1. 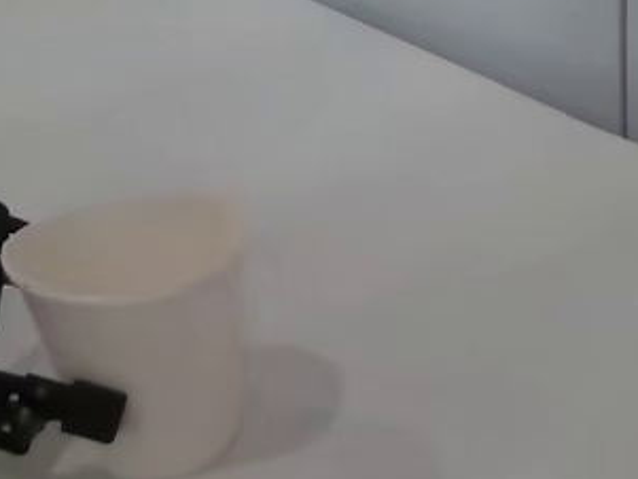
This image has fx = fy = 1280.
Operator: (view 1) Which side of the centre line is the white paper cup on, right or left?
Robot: left
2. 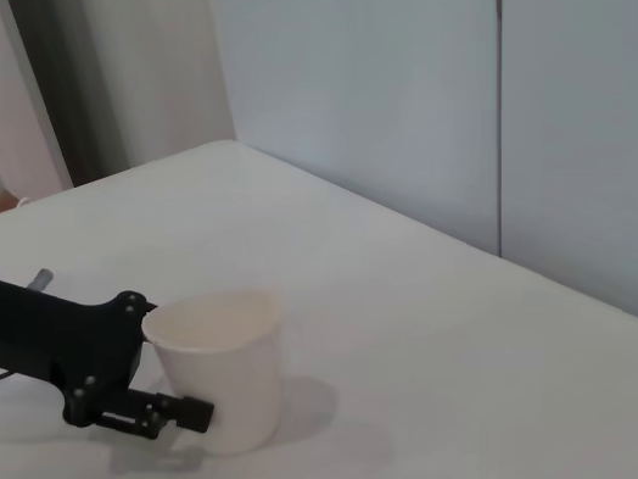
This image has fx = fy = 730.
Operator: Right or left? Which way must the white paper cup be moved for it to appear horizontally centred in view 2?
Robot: right
